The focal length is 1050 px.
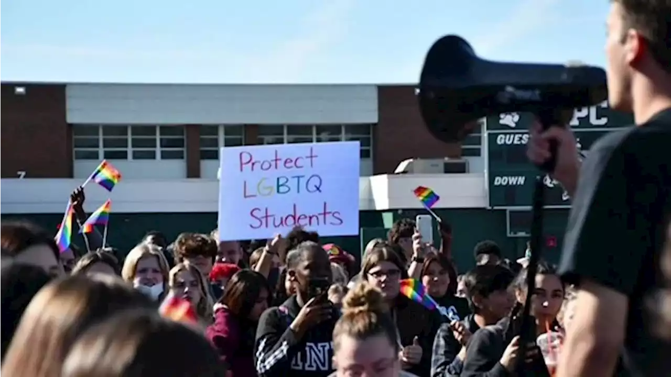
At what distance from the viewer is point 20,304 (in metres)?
2.40

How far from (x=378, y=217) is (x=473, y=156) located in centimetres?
857

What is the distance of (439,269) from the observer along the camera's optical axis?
738 centimetres

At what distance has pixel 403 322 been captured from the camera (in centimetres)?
623

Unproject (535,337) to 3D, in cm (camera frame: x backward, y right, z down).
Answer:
(-474, 90, 67)

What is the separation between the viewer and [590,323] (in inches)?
80.2

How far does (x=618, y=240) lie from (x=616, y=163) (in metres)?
0.15

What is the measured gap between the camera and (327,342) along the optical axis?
553 centimetres

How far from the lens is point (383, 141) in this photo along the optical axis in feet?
133

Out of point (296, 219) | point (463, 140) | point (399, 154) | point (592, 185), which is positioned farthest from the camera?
point (399, 154)

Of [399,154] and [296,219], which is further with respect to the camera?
[399,154]

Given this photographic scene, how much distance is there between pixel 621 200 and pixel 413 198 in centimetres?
3031

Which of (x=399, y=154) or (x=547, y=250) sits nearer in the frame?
(x=547, y=250)

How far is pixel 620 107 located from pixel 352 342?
215cm

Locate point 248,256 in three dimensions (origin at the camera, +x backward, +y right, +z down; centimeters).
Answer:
(-1118, -92, 72)

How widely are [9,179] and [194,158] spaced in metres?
7.42

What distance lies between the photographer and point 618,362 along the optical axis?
2074 millimetres

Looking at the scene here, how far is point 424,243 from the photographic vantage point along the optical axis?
9.22m

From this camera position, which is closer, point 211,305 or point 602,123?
point 211,305

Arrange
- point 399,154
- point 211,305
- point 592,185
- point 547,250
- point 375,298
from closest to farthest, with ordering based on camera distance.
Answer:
1. point 592,185
2. point 375,298
3. point 211,305
4. point 547,250
5. point 399,154

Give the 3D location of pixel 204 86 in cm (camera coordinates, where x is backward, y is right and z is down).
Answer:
(-3903, -486, -378)

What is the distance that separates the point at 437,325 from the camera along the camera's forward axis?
6.32m

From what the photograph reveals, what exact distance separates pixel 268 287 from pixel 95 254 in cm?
123
